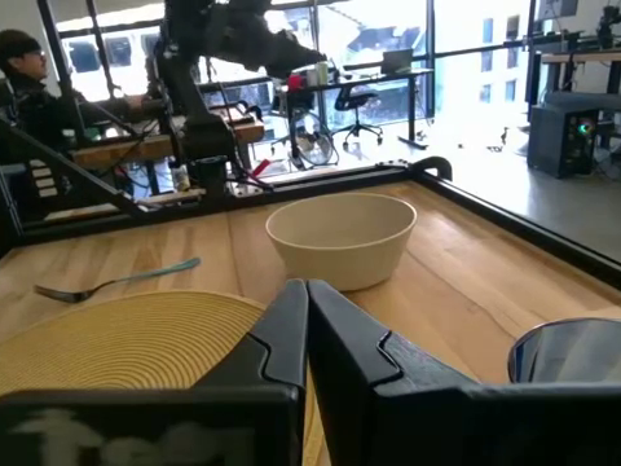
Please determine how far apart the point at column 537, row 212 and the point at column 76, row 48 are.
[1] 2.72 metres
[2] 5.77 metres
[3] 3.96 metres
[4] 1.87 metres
3
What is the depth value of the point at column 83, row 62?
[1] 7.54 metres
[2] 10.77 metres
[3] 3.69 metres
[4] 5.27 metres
3
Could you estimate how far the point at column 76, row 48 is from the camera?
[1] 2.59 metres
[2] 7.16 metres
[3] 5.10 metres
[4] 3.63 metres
4
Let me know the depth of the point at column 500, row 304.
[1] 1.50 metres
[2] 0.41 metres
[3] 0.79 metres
2
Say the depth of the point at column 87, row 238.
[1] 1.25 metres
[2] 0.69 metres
2
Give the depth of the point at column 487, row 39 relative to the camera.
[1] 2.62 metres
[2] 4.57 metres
2
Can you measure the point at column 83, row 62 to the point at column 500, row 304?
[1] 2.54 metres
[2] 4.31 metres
2
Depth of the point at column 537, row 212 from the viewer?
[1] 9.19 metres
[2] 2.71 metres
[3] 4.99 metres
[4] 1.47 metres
2
